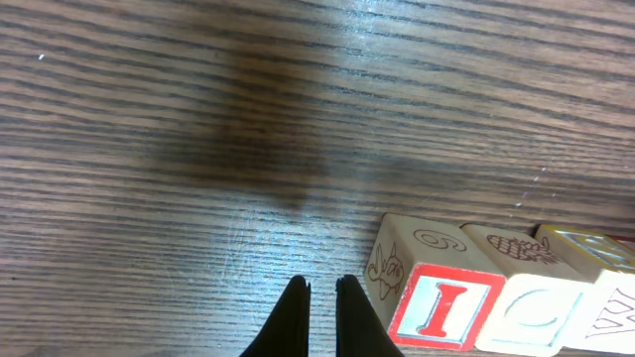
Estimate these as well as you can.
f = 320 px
What's the range from the camera to the surface at (544, 90)?
A) 10 cm B) 7 cm
=> A
What's the range from the camera to the surface at (566, 113)?
A) 11 cm B) 7 cm
=> A
What's the range from the camera to the surface at (513, 251)?
A) 2 cm B) 5 cm C) 10 cm D) 22 cm
=> C
What's the range from the camera to the surface at (504, 45)?
A) 7 cm B) 10 cm C) 15 cm D) 22 cm
=> B
